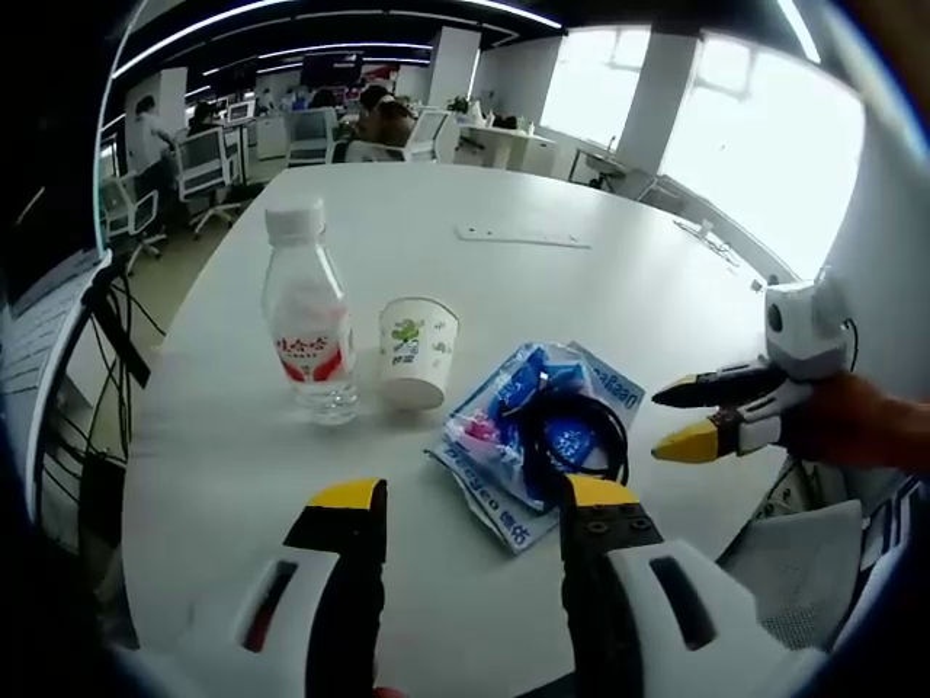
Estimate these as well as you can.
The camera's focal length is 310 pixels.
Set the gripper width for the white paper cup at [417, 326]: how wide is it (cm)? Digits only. 5.7
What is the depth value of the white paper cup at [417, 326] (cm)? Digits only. 24.0
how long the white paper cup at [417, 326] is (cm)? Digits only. 9.3
